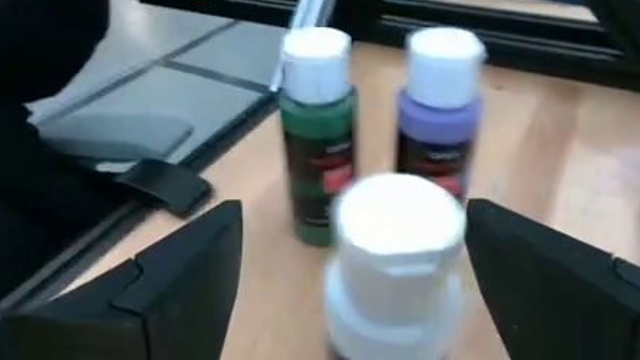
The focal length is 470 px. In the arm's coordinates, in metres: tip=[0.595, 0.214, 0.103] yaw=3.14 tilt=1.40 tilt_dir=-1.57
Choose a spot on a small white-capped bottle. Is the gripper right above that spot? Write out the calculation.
Small white-capped bottle: at (396, 273)
Going straight down, the gripper lands at: (352, 218)
Gap right in the image ≈ 0.007 m
Gap up in the image ≈ -0.018 m
Image right, in the arm's axes = (cos(yaw), sin(yaw)) = (cos(3.14), sin(3.14)) = (-1.000, 0.002)
Image up, in the arm's axes = (-sin(yaw), cos(yaw)) = (-0.002, -1.000)
Move = gap right · image right + gap up · image up = 0.007 · (-1.000, 0.002) + (-0.018) · (-0.002, -1.000) = (-0.007, 0.018) m
Goal = tip + move = (0.595, 0.214) + (-0.007, 0.018) = (0.588, 0.232) m
Distance to move = √((-0.007)² + 0.018²) = 0.019 m
Lined up (within 0.02 m)? 0.019 < 0.02, so yes
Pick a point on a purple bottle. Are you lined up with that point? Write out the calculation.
Purple bottle: at (438, 114)
Going straight down, the gripper lands at: (352, 218)
Gap right in the image ≈ 0.038 m
Gap up in the image ≈ 0.072 m
Image right, in the arm's axes = (cos(yaw), sin(yaw)) = (cos(3.14), sin(3.14)) = (-1.000, 0.002)
Image up, in the arm's axes = (-sin(yaw), cos(yaw)) = (-0.002, -1.000)
Move = gap right · image right + gap up · image up = 0.038 · (-1.000, 0.002) + 0.072 · (-0.002, -1.000) = (-0.038, -0.072) m
Goal = tip + move = (0.595, 0.214) + (-0.038, -0.072) = (0.557, 0.142) m
Distance to move = √((-0.038)² + (-0.072)²) = 0.081 m
Lined up (within 0.02 m)? 0.081 ≥ 0.02, so no
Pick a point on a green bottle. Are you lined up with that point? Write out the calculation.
Green bottle: at (317, 139)
Going straight down, the gripper lands at: (352, 218)
Gap right in the image ≈ -0.008 m
Gap up in the image ≈ 0.077 m
Image right, in the arm's axes = (cos(yaw), sin(yaw)) = (cos(3.14), sin(3.14)) = (-1.000, 0.002)
Image up, in the arm's axes = (-sin(yaw), cos(yaw)) = (-0.002, -1.000)
Move = gap right · image right + gap up · image up = -0.008 · (-1.000, 0.002) + 0.077 · (-0.002, -1.000) = (0.008, -0.077) m
Goal = tip + move = (0.595, 0.214) + (0.008, -0.077) = (0.603, 0.137) m
Distance to move = √(0.008² + (-0.077)²) = 0.077 m
Lined up (within 0.02 m)? 0.077 ≥ 0.02, so no
